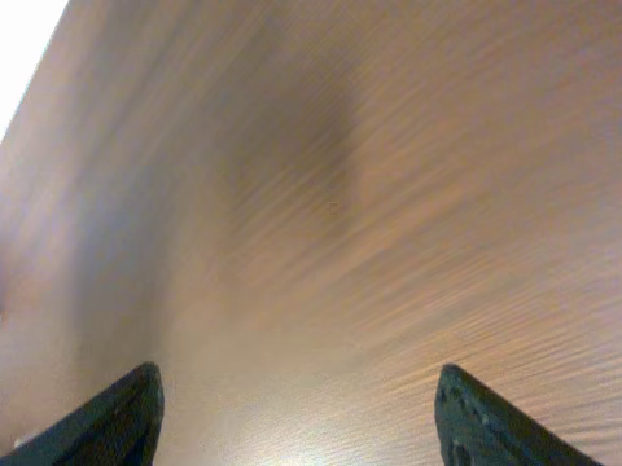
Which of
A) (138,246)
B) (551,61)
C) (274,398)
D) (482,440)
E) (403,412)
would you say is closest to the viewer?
(482,440)

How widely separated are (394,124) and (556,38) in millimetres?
75

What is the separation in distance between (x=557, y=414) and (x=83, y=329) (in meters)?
0.367

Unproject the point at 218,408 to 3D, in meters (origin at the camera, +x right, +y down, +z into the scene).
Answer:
(-0.067, 0.126, 0.299)

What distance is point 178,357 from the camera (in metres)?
0.314

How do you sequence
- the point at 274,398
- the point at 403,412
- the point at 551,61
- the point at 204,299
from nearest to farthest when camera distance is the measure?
1. the point at 551,61
2. the point at 403,412
3. the point at 274,398
4. the point at 204,299

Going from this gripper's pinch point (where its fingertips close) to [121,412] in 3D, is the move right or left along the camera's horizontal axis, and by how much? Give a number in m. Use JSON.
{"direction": "left", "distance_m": 0.030}

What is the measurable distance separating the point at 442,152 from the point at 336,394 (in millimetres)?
149

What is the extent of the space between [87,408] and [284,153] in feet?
0.635

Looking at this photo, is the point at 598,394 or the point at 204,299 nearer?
the point at 598,394

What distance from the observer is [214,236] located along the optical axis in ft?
0.920

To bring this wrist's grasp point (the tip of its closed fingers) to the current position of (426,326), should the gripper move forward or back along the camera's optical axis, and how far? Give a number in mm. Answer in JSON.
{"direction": "forward", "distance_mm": 122}

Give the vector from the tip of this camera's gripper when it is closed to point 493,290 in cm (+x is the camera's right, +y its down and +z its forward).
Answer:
(8.8, -0.8, 10.4)

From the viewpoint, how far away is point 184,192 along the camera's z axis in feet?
0.948

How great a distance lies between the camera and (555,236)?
18.4 centimetres

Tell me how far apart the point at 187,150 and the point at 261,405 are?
0.585ft

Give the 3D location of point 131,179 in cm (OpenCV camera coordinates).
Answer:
(-13.7, -4.1, 31.6)

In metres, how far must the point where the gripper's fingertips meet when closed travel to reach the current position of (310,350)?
0.163

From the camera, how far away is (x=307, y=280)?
9.77 inches

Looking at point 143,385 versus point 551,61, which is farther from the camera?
point 551,61

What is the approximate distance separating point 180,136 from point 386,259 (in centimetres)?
16.4

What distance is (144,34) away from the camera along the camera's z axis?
0.948 feet

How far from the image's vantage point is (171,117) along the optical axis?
287 millimetres

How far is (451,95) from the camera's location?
197 millimetres

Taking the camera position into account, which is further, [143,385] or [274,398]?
[274,398]

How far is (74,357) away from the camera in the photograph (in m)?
0.388

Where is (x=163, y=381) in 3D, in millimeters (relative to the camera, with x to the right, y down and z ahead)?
(-116, 117, 326)
